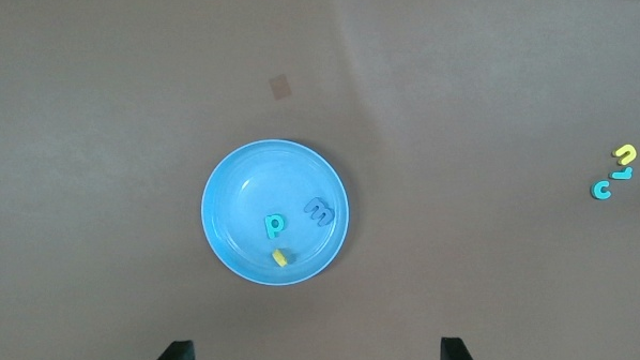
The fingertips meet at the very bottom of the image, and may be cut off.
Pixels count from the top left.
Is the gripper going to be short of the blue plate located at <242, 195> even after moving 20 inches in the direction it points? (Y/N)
N

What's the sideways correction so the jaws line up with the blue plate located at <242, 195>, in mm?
Looks like 133 millimeters left.

